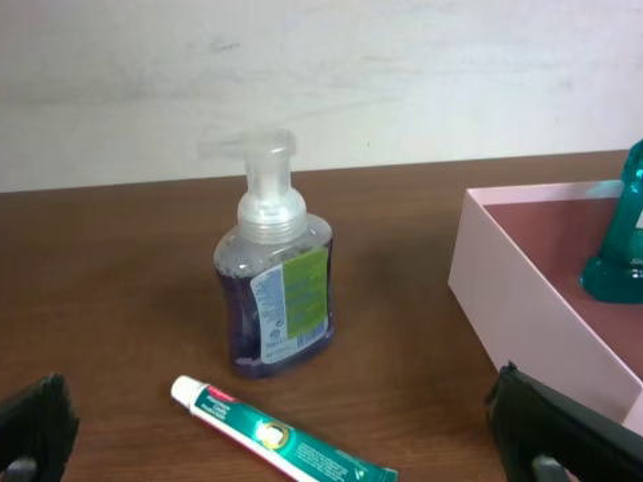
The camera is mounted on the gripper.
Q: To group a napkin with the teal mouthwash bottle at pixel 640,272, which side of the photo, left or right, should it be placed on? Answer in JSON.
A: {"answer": "right"}
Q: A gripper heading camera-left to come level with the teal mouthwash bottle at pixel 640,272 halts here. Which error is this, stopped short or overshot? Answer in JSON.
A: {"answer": "overshot"}
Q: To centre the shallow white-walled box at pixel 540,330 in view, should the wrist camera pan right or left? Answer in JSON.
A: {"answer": "right"}
